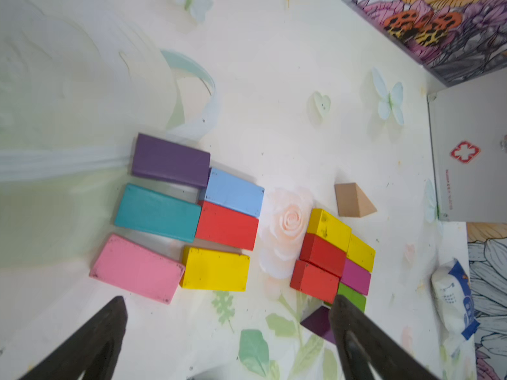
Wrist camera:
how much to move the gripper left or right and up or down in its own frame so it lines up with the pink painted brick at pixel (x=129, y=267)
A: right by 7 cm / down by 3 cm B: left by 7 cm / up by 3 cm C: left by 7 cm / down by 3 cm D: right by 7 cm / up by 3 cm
C
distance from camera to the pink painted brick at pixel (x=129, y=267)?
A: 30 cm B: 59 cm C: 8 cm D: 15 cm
D
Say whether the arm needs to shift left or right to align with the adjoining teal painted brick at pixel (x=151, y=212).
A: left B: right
A
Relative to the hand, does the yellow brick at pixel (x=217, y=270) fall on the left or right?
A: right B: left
B
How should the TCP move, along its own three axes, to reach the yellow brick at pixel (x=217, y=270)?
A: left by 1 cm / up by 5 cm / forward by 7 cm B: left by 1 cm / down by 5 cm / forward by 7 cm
B
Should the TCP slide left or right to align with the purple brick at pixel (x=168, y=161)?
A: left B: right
A
